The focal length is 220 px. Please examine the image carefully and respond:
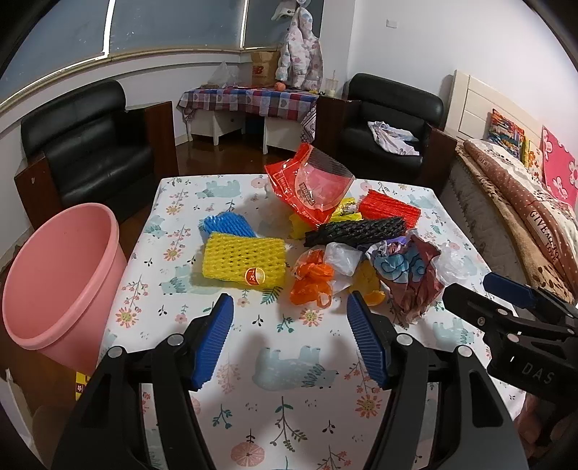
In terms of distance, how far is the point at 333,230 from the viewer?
0.188 meters

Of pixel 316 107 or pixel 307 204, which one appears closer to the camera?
pixel 307 204

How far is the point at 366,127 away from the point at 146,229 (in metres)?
1.469

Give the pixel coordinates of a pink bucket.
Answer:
[61,278]

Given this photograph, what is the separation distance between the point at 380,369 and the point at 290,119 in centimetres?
155.8

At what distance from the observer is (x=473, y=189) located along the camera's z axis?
2.316 feet

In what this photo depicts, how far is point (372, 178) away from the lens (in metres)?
1.276

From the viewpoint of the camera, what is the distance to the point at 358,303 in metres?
0.101

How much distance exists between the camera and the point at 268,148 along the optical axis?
171.0 cm

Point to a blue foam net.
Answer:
(228, 224)

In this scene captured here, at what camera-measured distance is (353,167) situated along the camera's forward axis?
131.8 centimetres

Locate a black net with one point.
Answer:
(355,230)

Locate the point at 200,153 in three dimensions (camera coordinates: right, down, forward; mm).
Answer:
(-758, -712, 1662)

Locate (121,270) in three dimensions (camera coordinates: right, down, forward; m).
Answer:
(-0.184, 0.035, 0.189)

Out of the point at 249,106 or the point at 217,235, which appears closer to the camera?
the point at 217,235

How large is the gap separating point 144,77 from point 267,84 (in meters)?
1.038

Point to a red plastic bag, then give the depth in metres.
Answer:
(306,186), 0.250 metres

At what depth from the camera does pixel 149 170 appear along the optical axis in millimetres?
933

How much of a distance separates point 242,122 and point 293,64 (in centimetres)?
84.4

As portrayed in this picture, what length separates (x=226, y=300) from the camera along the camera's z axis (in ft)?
0.346

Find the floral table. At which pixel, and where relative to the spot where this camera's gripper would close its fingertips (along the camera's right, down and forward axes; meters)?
[289,380], offset (-0.001, 0.073, 0.013)

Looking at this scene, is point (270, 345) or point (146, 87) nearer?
point (270, 345)

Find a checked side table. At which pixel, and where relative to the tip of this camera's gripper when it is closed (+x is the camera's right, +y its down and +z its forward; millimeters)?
(249, 99), offset (-301, -1046, 1254)
